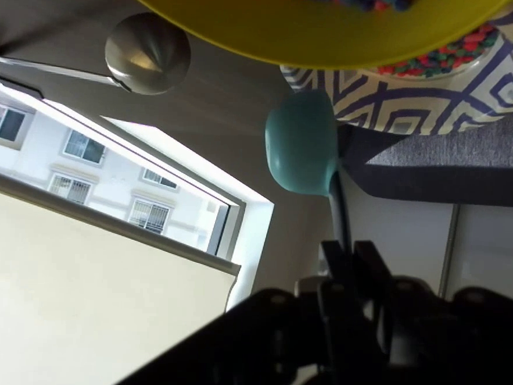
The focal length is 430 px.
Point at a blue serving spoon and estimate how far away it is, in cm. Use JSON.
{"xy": [302, 145], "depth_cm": 18.7}
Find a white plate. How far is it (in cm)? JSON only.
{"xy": [404, 110], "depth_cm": 33.8}
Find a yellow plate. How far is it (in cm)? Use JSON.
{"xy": [304, 41], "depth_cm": 21.9}
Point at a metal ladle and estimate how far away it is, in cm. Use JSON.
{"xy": [149, 52], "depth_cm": 34.1}
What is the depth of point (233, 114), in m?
0.49
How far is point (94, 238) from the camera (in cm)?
130.9
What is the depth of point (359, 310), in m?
0.11
